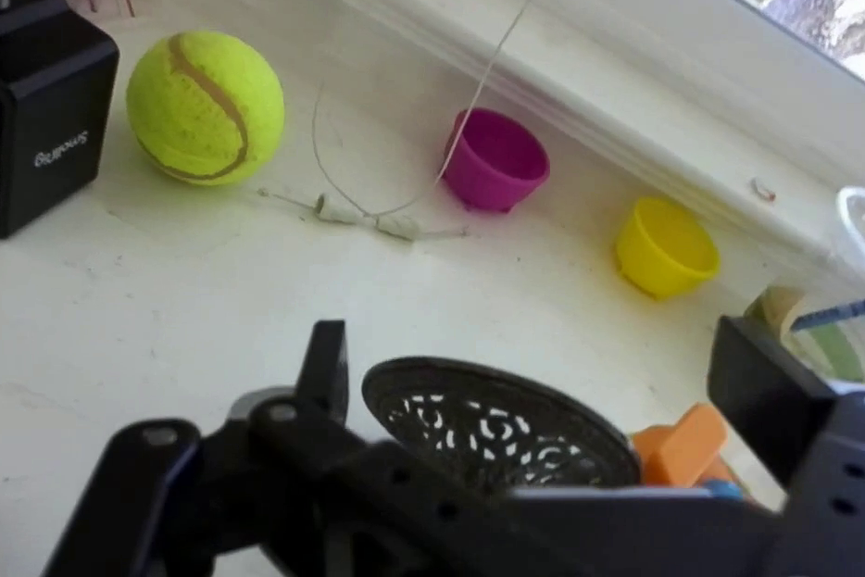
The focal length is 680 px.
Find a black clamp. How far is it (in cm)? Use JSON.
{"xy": [56, 131], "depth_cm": 22.9}
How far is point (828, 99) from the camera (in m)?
0.436
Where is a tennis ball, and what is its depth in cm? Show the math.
Position in the image: (206, 106)
Opposite edges: (127, 108), (284, 108)
Apparent size = 284 - 127 = 157 px
Actual size ≈ 6.2 cm
Distance = focal length × actual size / apparent size = 680 × 6.2 / 157 = 26.9 cm
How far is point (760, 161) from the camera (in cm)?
44.0
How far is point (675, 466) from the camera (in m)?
0.239
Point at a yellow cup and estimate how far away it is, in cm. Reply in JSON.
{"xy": [657, 253], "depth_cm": 38.4}
